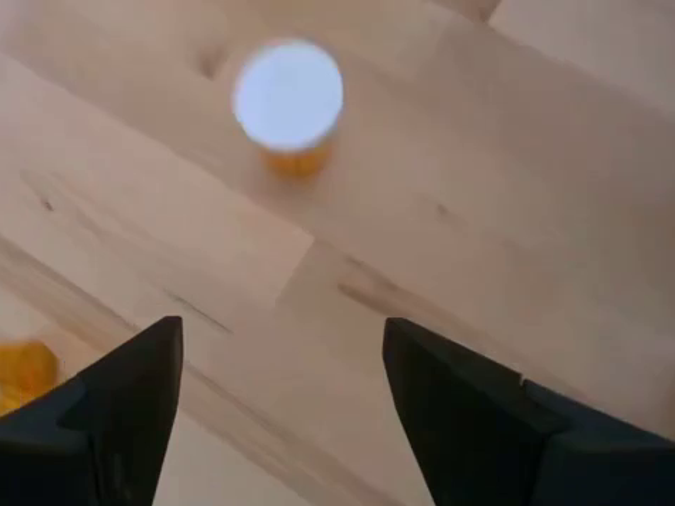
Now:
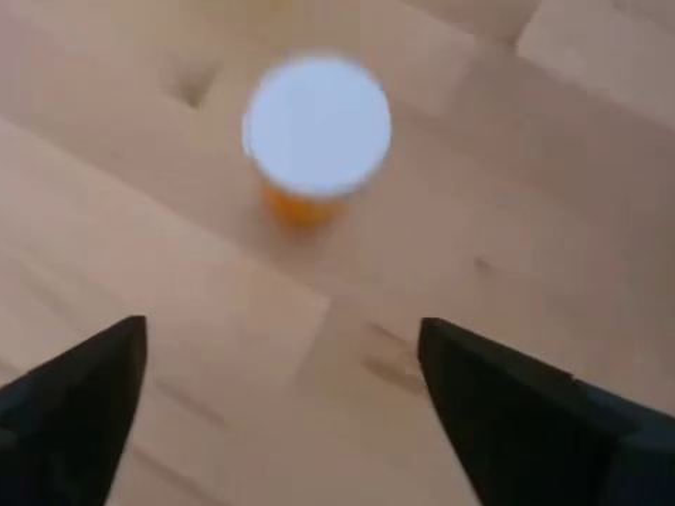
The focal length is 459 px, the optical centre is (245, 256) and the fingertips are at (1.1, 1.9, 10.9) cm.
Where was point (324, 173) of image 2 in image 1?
[292, 134]
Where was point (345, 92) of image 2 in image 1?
[308, 73]
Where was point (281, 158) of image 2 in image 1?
[262, 123]
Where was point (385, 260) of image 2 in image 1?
[361, 204]
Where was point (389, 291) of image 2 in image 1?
[363, 230]
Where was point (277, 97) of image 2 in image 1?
[260, 77]
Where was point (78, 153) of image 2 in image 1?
[121, 118]
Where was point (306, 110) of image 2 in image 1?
[279, 87]
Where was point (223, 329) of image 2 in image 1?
[229, 260]
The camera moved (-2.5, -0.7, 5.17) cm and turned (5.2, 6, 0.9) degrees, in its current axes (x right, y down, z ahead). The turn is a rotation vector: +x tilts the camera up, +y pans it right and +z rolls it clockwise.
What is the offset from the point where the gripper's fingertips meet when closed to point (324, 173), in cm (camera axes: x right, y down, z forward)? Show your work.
Match in image 1: (292, 134)
Lens distortion: small
Corrected for the turn = (292, 134) rotated by (-5.2, -6, -0.9) degrees = (242, 178)
Disparity in x = 242 - 324 = -82 px
Pixels from centre = 242 - 245 = -3 px
Depth = (focal length * move right - pixels from centre * move ahead) / disparity = (459 * (-2.5) - (-3) * 5.17) / (-82) = (-1147.5 - (-15.51)) / (-82) = -1131.99 / (-82) = 13.8 cm
Right of the camera = (x - centre x) * depth / focal length = (324 - 245) * 13.8 / 459 = 2.4 cm
Down from the camera = (y - centre y) * depth / focal length = (173 - 256) * 13.8 / 459 = -2.5 cm
From the fingertips = (right, down, depth) - fingertips = (2.4, -2.5, 13.8) - (1.1, 1.9, 10.9) = (1.3, -4.4, 2.9) cm
Between the fingers? no
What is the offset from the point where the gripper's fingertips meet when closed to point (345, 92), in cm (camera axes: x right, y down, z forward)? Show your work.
Match in image 1: (308, 73)
Lens distortion: small
Corrected for the turn = (308, 73) rotated by (-5.2, -6, -0.9) degrees = (256, 120)
Disparity in x = 256 - 345 = -89 px
Pixels from centre = 256 - 245 = 11 px
Depth = (focal length * move right - pixels from centre * move ahead) / disparity = (459 * (-2.5) - 11 * 5.17) / (-89) = (-1147.5 - 56.87) / (-89) = -1204.37 / (-89) = 13.5 cm
Right of the camera = (x - centre x) * depth / focal length = (345 - 245) * 13.5 / 459 = 2.9 cm
Down from the camera = (y - centre y) * depth / focal length = (92 - 256) * 13.5 / 459 = -4.8 cm
From the fingertips = (right, down, depth) - fingertips = (2.9, -4.8, 13.5) - (1.1, 1.9, 10.9) = (1.8, -6.7, 2.6) cm
Between the fingers? no
